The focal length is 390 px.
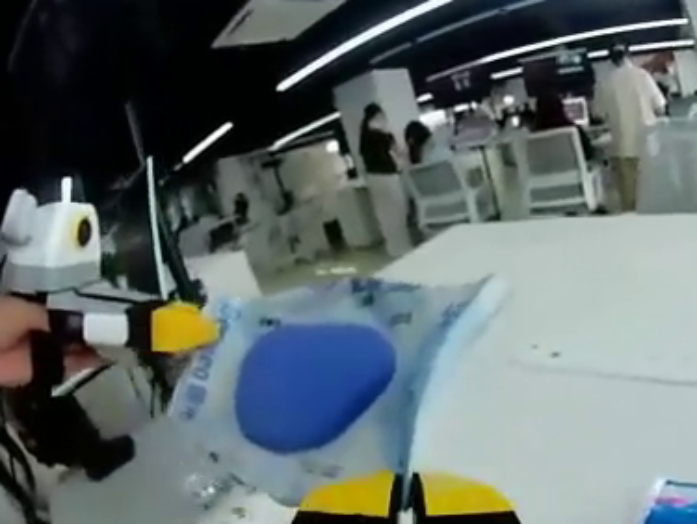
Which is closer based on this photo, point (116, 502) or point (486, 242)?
point (116, 502)

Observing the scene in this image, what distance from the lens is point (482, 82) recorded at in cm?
311.5

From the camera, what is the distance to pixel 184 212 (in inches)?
202.31

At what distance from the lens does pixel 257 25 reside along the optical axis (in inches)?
113.62

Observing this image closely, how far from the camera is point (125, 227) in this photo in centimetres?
74.5

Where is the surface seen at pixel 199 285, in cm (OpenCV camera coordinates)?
(-31.0, 4.3, 77.6)

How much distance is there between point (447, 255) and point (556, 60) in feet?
9.323

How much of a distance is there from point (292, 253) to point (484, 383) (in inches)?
182.56

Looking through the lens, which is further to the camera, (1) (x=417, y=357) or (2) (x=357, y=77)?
(2) (x=357, y=77)

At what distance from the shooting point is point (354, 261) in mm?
4123

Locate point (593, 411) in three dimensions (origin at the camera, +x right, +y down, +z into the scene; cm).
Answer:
(22.5, 13.7, 29.3)

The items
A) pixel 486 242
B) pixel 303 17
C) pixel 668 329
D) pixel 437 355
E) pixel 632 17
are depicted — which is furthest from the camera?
pixel 632 17

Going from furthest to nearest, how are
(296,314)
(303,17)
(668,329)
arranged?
(303,17) → (668,329) → (296,314)

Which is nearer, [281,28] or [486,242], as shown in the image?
[486,242]

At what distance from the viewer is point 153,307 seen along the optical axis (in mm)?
246

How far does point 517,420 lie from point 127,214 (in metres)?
0.770

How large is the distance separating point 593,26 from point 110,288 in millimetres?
6331

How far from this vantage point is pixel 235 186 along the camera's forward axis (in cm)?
530.3

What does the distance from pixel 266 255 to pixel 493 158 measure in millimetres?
2916

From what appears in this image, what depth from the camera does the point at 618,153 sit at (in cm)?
209.5

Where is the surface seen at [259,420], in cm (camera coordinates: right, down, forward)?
(-5.0, 8.4, 19.5)

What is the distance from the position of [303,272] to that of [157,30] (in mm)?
2929

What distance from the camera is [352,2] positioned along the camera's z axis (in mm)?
3403
